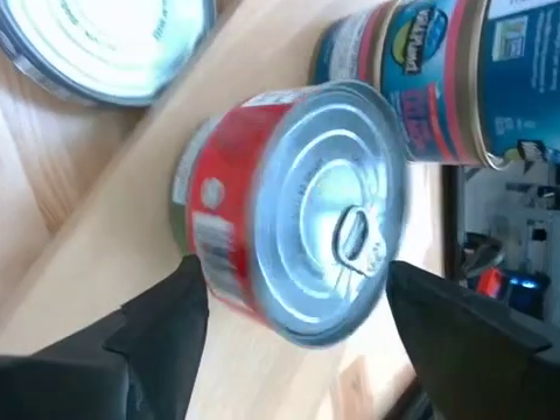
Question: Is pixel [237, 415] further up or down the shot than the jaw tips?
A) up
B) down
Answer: B

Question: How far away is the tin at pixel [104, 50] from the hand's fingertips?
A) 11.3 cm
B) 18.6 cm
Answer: A

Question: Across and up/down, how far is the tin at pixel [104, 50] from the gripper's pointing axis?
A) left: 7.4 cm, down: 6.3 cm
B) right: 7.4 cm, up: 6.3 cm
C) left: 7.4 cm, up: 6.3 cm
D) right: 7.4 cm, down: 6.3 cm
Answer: C

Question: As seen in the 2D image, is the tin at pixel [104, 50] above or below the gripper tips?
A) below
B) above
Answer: B

